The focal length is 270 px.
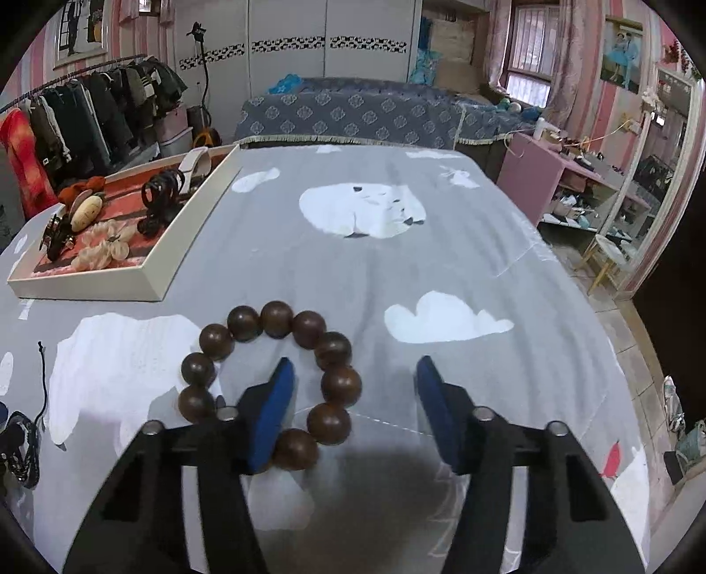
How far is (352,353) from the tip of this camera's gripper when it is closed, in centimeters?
1.0

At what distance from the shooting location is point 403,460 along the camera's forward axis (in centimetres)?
10.0

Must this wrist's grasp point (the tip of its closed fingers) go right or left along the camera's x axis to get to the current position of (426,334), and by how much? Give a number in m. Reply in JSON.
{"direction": "right", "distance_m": 0.039}

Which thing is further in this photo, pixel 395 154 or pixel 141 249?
pixel 395 154

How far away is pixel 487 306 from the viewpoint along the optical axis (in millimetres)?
159

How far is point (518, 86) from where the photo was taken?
6.646 feet

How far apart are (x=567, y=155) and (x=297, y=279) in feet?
5.816

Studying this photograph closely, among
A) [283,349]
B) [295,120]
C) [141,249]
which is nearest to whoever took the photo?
[283,349]

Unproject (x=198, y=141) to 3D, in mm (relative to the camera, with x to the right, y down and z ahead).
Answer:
(-1789, -1710, 2408)

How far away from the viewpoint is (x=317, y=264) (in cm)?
18.4

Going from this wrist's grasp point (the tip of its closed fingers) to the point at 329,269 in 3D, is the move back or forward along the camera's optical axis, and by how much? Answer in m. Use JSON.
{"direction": "forward", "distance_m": 0.052}

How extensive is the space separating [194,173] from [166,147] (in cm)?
273.6

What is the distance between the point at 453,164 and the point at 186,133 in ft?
10.489

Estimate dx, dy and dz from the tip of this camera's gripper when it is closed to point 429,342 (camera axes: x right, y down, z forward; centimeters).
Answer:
(4.0, -0.8, 1.3)

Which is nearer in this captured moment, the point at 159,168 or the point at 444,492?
the point at 444,492

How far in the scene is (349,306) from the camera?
0.523ft

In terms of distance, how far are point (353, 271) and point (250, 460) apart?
13.4 cm

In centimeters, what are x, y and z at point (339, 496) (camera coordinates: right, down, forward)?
(-0.6, 8.5, 8.9)

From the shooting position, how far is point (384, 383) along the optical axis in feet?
0.415

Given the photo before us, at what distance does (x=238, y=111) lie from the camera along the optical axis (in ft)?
8.629

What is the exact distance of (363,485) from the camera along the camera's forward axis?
9.3 centimetres

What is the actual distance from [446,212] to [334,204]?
102 millimetres

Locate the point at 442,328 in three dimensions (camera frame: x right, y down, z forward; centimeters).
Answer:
(5.0, 2.2, 14.9)

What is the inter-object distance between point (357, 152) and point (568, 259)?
188.2 centimetres

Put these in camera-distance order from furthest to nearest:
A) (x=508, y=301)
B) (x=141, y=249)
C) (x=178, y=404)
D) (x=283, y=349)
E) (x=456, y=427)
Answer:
(x=141, y=249)
(x=508, y=301)
(x=283, y=349)
(x=178, y=404)
(x=456, y=427)

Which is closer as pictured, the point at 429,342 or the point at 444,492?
the point at 444,492

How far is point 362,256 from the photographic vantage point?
0.190 metres
